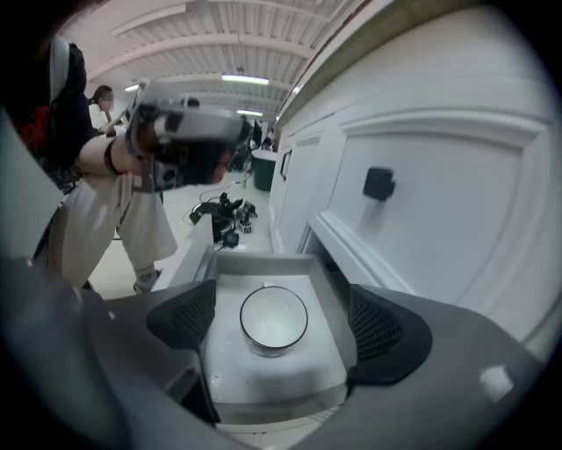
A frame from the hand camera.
How far does the camera sit from pixel (322, 251)?
Options: 56.8 cm | 30.8 cm
Answer:
30.8 cm
What's the distance from my viewpoint to pixel (242, 139)?
Options: 6.8 cm | 18.2 cm | 29.6 cm | 11.1 cm
Answer:
11.1 cm
Given 30 cm, is pixel (190, 165) nearer the camera than that?
Options: Yes | No
Answer:
Yes
Could you estimate how far pixel (194, 167) is from the camera?
Options: 18.0 cm | 12.1 cm | 8.1 cm | 5.4 cm
Answer:
12.1 cm
Check whether the distance from the camera to pixel (230, 119) exceeds 20 cm.
Options: No | Yes
Answer:
No
Say the depth of pixel (187, 125).
Options: 4.7 cm | 17.4 cm | 2.4 cm | 9.0 cm
Answer:
9.0 cm
